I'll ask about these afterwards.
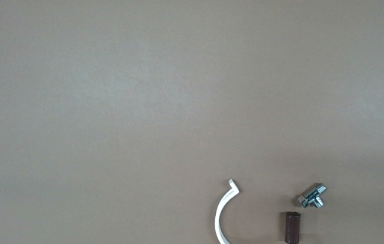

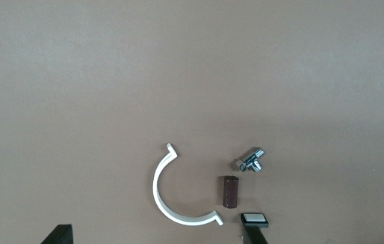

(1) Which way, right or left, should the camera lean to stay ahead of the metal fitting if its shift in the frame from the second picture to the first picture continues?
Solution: right
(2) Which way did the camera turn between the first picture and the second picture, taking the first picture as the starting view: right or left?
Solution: right
